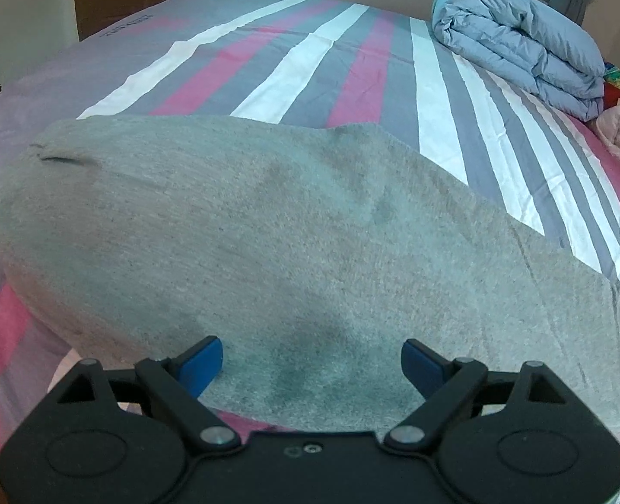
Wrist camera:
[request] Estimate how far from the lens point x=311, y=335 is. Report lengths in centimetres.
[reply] approximately 17.6 centimetres
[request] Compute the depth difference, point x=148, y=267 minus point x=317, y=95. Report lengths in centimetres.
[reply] approximately -16.5 centimetres
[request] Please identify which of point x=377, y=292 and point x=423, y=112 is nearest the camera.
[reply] point x=377, y=292
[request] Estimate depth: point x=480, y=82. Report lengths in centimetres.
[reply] approximately 51.4 centimetres
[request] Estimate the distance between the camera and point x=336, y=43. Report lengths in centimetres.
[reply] approximately 48.8 centimetres
